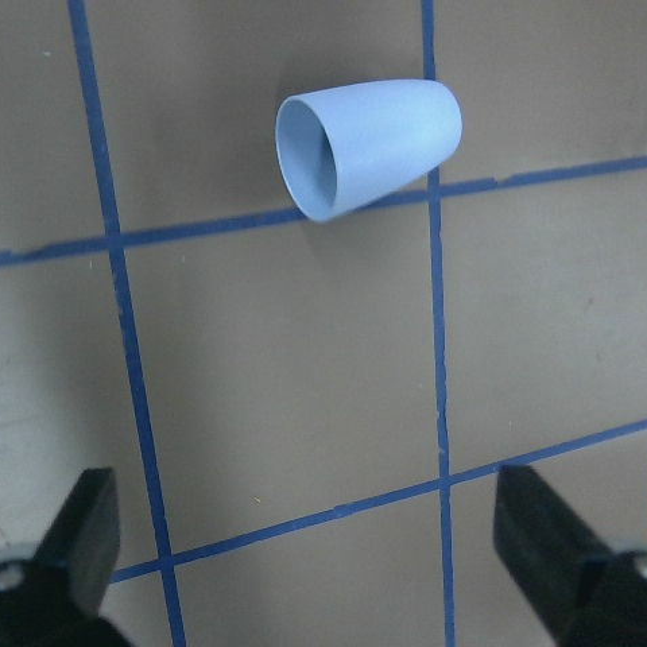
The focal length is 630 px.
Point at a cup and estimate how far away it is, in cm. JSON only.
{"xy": [352, 142], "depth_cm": 37.6}
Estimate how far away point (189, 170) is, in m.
0.423
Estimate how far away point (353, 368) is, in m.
0.493
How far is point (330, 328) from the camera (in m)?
0.480
